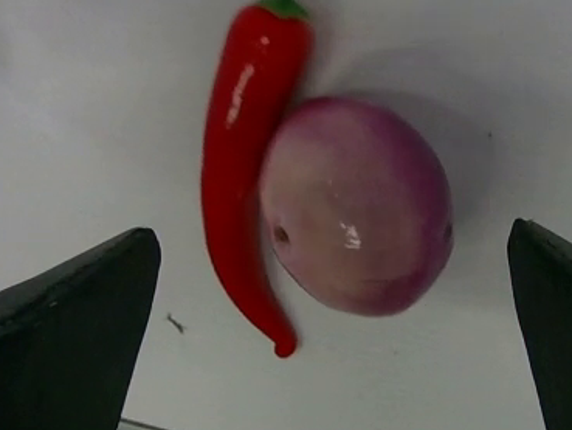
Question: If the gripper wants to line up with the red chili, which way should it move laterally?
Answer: left

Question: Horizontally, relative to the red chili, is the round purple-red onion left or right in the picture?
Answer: right

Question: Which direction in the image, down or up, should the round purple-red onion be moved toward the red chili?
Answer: up

